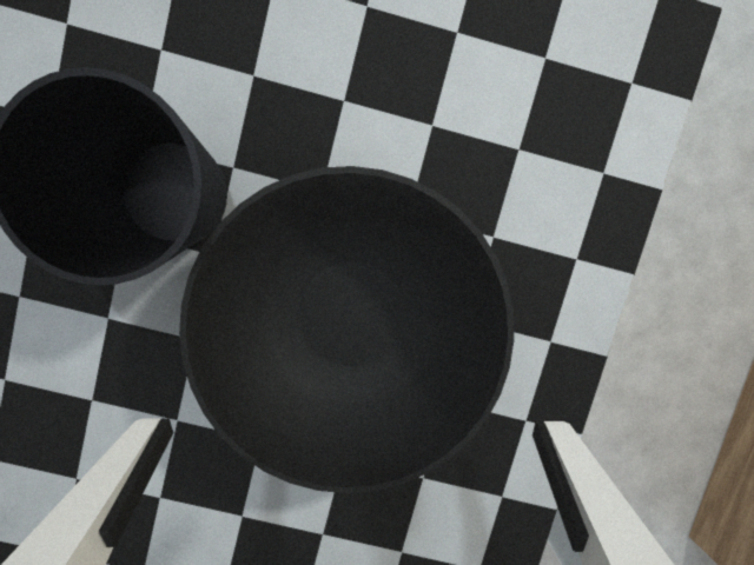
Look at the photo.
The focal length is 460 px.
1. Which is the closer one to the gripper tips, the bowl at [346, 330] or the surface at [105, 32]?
The bowl is the nearer one.
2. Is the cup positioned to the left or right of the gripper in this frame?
Left, judging by the image.
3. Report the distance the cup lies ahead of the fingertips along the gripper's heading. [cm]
14.9 centimetres or so.
